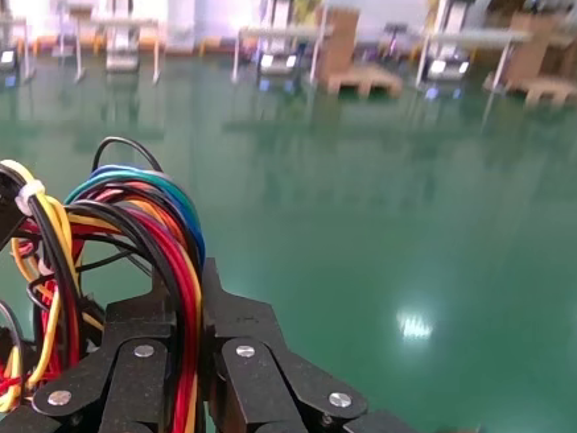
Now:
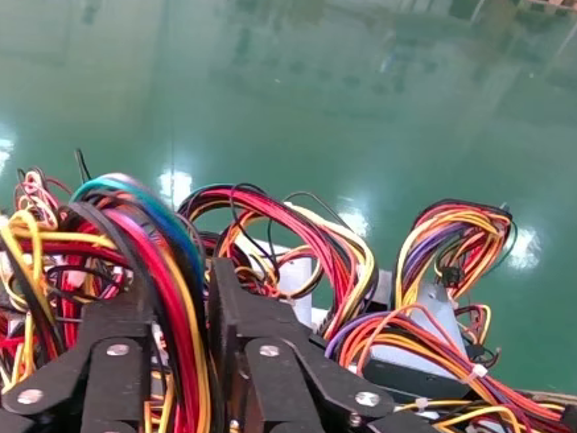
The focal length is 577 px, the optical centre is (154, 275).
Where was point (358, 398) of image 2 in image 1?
on the gripper
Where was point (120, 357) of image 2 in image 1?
on the gripper
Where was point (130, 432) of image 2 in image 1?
on the gripper
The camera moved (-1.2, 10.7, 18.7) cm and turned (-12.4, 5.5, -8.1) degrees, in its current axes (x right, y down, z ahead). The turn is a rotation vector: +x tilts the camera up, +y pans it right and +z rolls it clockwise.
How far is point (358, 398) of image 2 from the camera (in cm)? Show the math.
Match in image 1: it moves with the camera, so can't triangulate
Estimated depth ≈ 10.6 cm
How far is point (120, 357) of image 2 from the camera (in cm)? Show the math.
Match in image 1: it moves with the camera, so can't triangulate
Estimated depth ≈ 12.0 cm
